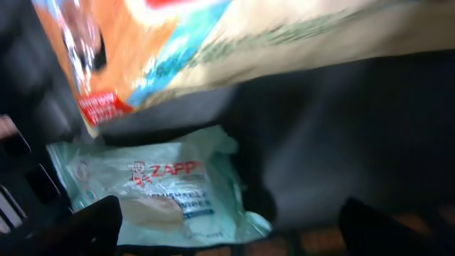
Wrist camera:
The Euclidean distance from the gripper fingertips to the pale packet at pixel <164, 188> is 48 mm.
